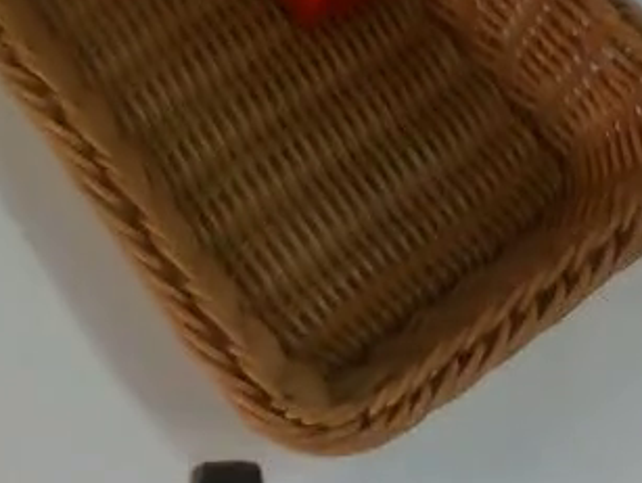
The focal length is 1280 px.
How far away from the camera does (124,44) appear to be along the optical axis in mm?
466

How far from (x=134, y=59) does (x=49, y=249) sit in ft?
0.253

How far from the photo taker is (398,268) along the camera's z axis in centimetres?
45.7

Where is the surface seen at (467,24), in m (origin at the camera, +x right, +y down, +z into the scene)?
(0.055, -0.082, 0.485)

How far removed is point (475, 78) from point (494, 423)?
5.05 inches

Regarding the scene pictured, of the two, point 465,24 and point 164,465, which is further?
point 465,24

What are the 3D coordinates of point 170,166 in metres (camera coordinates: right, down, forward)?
(-0.054, -0.027, 0.455)

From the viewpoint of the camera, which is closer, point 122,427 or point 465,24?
point 122,427

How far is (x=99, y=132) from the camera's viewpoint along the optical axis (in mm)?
402

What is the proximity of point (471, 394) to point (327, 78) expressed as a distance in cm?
12.5

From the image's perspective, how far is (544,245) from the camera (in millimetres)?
436

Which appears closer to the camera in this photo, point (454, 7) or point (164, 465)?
point (164, 465)

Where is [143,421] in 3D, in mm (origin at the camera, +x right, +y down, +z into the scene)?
(-60, 61, 434)

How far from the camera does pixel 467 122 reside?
18.86 inches

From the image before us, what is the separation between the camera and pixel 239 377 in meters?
0.386

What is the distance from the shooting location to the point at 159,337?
0.445m

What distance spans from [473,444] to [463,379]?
0.063 meters

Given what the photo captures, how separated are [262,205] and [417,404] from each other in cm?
10.3

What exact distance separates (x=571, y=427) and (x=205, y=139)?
0.163 meters

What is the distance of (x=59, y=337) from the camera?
0.439 m

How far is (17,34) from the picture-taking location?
407 millimetres
